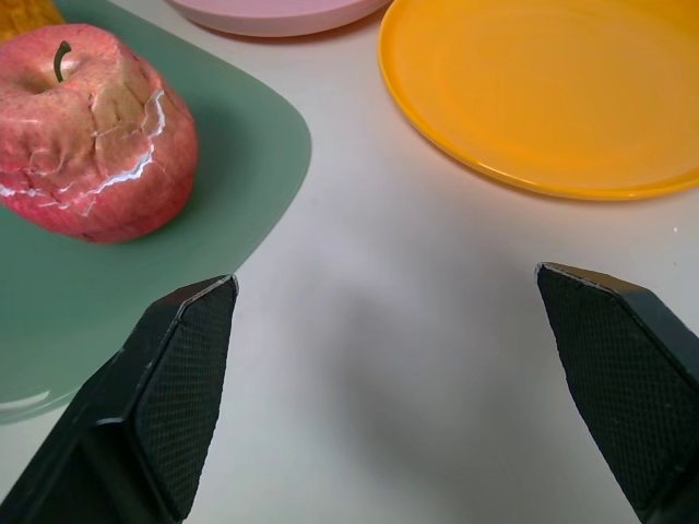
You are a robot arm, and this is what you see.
Q1. How far is point (x=430, y=58) from where the picture was taken in inches? Return JSON.
A1. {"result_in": 9.7}

Q2. distance from point (x=172, y=93) to the yellow plate @ (x=547, y=87) in inches? Return JSON.
A2. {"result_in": 7.6}

Q3. How far back from the lens is the apple @ (x=94, y=131) in inches? Return JSON.
A3. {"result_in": 5.5}

Q4. Say the depth of the yellow plate @ (x=547, y=87). (Unit: inches) Return JSON.
A4. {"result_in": 9.2}

Q5. I want to know how far the apple @ (x=94, y=131) is from point (x=662, y=215). (Unit: inches) Return JSON.
A5. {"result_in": 9.2}

